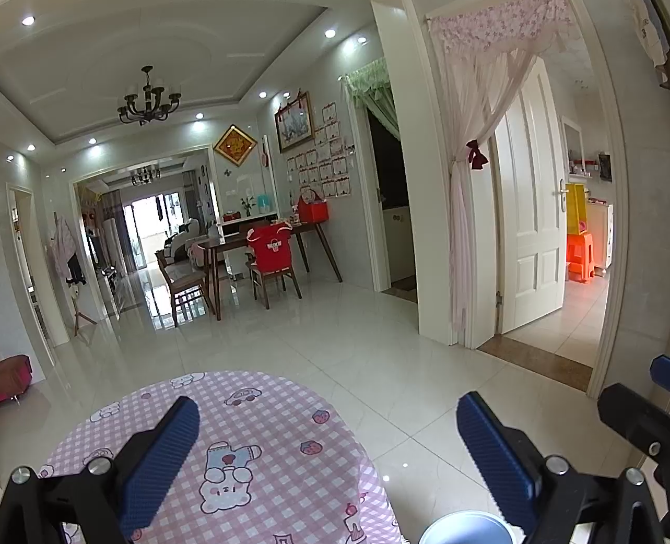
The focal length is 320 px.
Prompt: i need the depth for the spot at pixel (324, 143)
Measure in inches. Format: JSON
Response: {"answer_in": 127}

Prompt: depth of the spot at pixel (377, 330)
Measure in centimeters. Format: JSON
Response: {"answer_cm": 228}

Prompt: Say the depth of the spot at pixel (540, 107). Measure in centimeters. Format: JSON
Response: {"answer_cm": 175}

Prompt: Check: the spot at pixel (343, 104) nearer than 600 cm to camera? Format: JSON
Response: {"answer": true}

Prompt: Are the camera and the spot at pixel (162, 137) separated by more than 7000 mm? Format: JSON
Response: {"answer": false}

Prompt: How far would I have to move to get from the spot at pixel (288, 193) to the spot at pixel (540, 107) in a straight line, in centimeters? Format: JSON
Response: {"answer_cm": 322}

